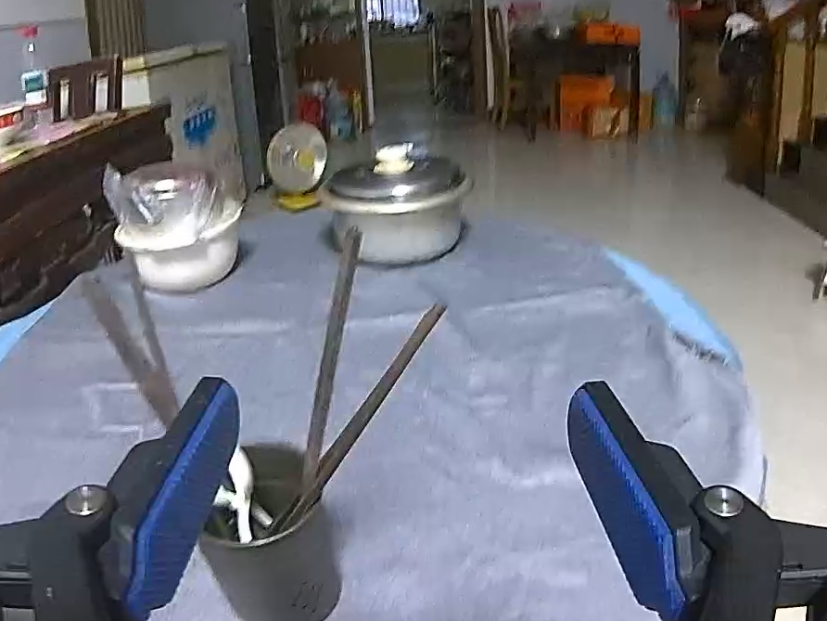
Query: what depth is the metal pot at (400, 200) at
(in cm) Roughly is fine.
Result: Roughly 73 centimeters from the viewpoint.
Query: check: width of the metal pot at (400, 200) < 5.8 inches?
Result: No.
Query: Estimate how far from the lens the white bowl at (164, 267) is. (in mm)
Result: That's 698 millimeters.
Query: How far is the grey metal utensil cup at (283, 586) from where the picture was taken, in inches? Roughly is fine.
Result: Looks like 10 inches.
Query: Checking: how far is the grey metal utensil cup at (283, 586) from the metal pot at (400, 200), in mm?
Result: approx 527 millimeters
